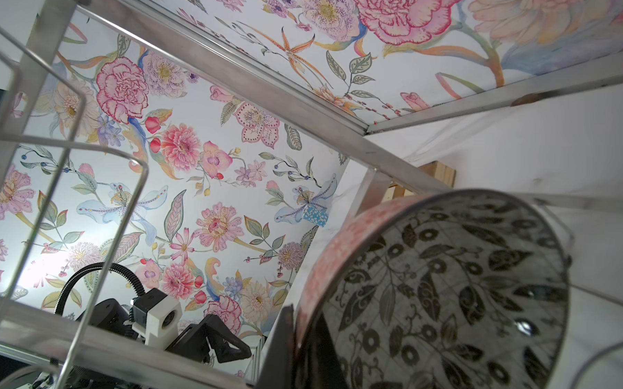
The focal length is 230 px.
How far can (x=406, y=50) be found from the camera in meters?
0.343

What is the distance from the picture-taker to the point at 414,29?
0.300 meters

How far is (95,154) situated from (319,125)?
2.712 ft

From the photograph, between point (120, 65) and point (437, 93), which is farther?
point (120, 65)

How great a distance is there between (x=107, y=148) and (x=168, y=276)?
1.339 feet

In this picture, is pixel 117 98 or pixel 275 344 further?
pixel 117 98

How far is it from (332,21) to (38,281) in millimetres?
1064

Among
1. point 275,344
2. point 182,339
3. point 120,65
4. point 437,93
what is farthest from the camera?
point 120,65

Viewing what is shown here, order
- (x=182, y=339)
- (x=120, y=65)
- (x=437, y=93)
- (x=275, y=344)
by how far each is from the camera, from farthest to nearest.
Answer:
1. (x=120, y=65)
2. (x=437, y=93)
3. (x=182, y=339)
4. (x=275, y=344)

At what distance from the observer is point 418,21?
0.285 m

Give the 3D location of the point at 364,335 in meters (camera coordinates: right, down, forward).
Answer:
(0.029, 0.072, 0.130)

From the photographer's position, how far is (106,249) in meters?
0.691

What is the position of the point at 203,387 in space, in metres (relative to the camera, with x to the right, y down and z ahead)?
(-0.061, 0.102, 0.130)

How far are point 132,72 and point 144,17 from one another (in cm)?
71.2

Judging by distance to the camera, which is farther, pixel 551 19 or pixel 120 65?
pixel 120 65

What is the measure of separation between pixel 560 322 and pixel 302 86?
0.676 meters

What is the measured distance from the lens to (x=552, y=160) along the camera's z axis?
0.204m

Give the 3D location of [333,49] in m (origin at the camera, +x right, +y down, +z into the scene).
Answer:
(0.040, -0.256, 0.429)

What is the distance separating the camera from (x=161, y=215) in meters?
0.701

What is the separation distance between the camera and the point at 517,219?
92 mm

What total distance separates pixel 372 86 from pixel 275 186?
40.2 centimetres

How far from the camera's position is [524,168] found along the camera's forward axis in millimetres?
222

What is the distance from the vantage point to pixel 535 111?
234 mm
